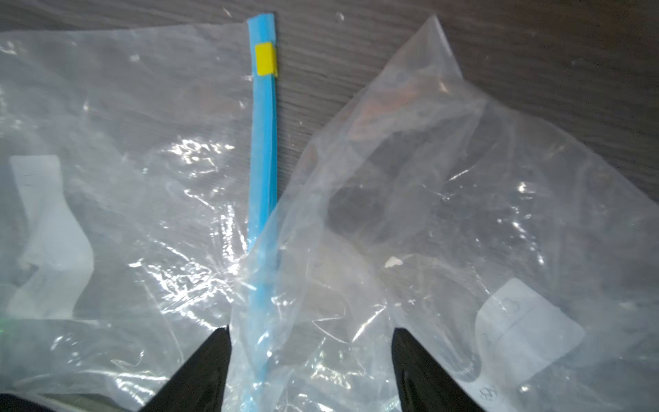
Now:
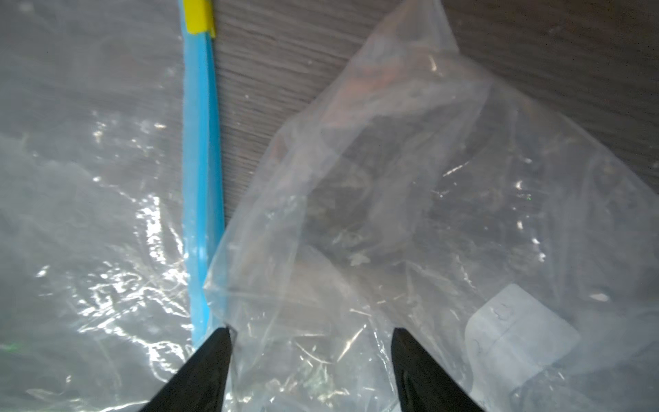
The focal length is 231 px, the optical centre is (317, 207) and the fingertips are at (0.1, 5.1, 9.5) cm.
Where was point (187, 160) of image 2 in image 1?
[253, 175]
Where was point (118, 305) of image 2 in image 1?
[191, 293]
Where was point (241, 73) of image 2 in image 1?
[297, 104]
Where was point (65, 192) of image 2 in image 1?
[158, 200]
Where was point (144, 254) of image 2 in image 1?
[216, 251]
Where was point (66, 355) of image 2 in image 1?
[143, 333]
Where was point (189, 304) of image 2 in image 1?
[247, 294]
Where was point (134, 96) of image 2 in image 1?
[212, 125]
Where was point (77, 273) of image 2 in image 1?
[163, 265]
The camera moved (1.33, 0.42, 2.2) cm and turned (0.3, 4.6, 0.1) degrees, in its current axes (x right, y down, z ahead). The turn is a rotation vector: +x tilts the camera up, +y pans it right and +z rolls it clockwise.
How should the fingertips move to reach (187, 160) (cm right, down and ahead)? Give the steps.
In image 1: (253, 175)
Lens distortion: small
Corrected for the turn = (253, 175) rotated by (-0.3, -4.6, -0.1) degrees = (233, 176)
Disparity in x = 233 - 187 = 46 px
Pixels from centre = 233 - 317 = -84 px
Depth = (focal length * move right - pixels from centre * move ahead) / disparity = (231 * 1.33 - (-84) * 2.2) / 46 = (307.23 - (-184.8)) / 46 = 492.03 / 46 = 10.7 cm
Right of the camera ~ -6.0 cm
Down from the camera ~ -2.0 cm
From the fingertips = (right, down, depth) - fingertips = (-6.0, -2.0, 10.7) - (0.1, 5.1, 9.5) = (-6.1, -7.1, 1.2) cm
Would the fingertips close on that exact spot? no
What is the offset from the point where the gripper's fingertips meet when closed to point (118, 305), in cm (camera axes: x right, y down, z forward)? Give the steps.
In image 1: (191, 293)
Lens distortion: small
Corrected for the turn = (191, 293) rotated by (-0.3, -4.6, -0.1) degrees = (166, 299)
Disparity in x = 166 - 118 = 48 px
Pixels from centre = 166 - 317 = -151 px
Depth = (focal length * move right - pixels from centre * move ahead) / disparity = (231 * 1.33 - (-151) * 2.2) / 48 = (307.23 - (-332.2)) / 48 = 639.43 / 48 = 13.3 cm
Right of the camera ~ -11.5 cm
Down from the camera ~ 5.3 cm
From the fingertips = (right, down, depth) - fingertips = (-11.5, 5.3, 13.3) - (0.1, 5.1, 9.5) = (-11.6, 0.2, 3.8) cm
Would the fingertips close on that exact spot? no
